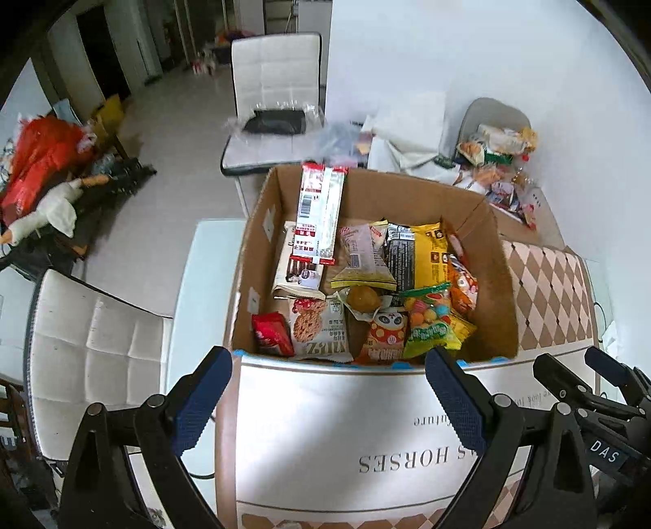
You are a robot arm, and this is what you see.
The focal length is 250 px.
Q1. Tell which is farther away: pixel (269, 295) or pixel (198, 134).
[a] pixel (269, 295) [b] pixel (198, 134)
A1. [b]

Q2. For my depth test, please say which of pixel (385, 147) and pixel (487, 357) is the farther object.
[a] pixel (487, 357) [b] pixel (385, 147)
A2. [b]

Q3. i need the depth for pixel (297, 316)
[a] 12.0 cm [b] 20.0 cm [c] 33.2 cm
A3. [c]

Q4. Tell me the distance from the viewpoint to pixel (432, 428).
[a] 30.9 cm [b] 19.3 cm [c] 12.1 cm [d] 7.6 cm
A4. [a]

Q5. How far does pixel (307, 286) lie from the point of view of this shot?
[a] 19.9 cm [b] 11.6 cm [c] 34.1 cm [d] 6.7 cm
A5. [c]

